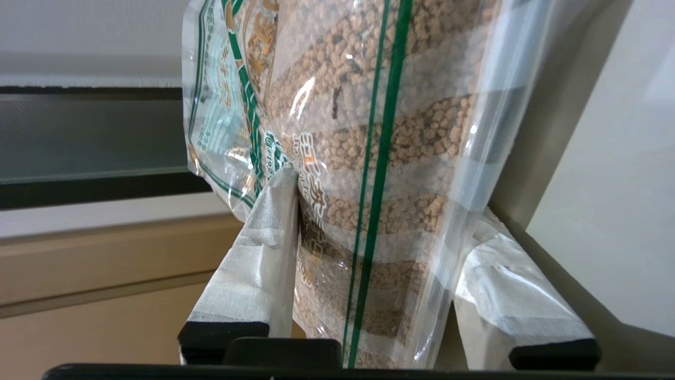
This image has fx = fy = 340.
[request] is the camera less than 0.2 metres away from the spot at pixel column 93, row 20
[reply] No
